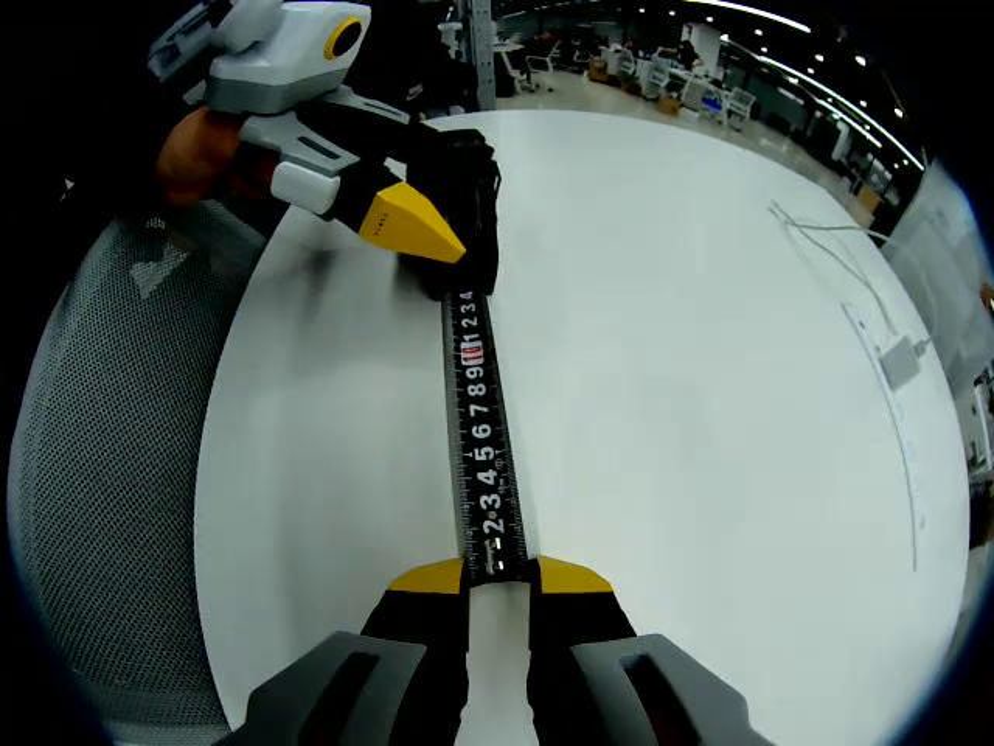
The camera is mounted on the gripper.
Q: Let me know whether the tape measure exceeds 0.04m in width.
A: No
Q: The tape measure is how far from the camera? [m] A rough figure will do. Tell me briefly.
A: The tape measure lies at roughly 0.12m from the camera.
